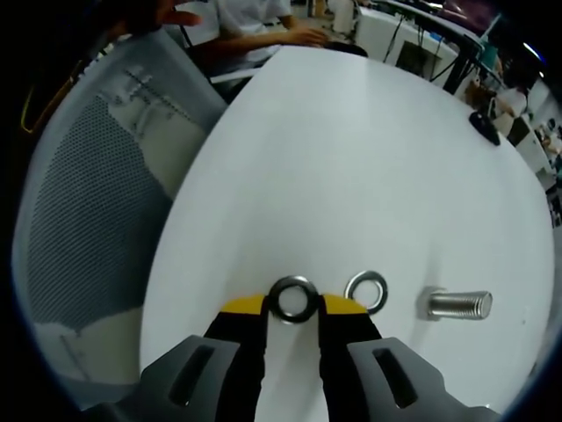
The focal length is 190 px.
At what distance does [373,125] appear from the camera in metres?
0.179

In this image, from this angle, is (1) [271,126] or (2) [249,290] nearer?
(2) [249,290]

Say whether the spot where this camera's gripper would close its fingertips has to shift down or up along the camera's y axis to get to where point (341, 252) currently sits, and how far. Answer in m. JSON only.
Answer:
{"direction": "up", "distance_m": 0.033}

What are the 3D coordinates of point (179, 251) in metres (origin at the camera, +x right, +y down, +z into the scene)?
(-0.092, 0.031, 0.139)

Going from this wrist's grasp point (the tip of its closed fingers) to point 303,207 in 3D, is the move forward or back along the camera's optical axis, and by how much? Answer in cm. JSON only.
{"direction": "forward", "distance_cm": 2.2}

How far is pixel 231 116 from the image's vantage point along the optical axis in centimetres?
19.2

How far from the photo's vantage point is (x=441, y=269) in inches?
4.77

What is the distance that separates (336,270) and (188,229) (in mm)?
126

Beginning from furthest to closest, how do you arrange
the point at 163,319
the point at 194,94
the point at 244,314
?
the point at 194,94, the point at 163,319, the point at 244,314

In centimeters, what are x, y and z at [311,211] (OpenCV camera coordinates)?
(1.9, -0.2, 14.6)

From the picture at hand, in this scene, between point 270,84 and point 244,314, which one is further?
point 270,84

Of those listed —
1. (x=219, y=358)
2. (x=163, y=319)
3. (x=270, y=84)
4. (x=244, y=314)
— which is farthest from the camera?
(x=270, y=84)

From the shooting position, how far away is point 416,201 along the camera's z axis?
0.476 feet

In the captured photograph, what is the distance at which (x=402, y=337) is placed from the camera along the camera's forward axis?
10.5 centimetres

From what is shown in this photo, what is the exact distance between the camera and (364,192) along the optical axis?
5.90 inches

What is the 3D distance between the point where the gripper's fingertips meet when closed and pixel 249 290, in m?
0.032

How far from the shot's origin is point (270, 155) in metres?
0.167

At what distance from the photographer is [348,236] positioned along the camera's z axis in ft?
0.452

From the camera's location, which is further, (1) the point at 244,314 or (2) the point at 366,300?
(2) the point at 366,300

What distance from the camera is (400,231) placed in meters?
0.136

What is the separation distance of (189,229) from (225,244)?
0.038 m

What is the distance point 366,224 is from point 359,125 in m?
0.115

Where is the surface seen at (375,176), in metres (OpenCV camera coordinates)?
(0.081, -0.035, 0.155)

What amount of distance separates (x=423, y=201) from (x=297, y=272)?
0.136 meters

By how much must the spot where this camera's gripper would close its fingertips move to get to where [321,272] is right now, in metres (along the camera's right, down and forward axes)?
(0.021, -0.020, 0.004)

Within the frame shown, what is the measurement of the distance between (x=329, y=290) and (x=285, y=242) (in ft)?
0.160
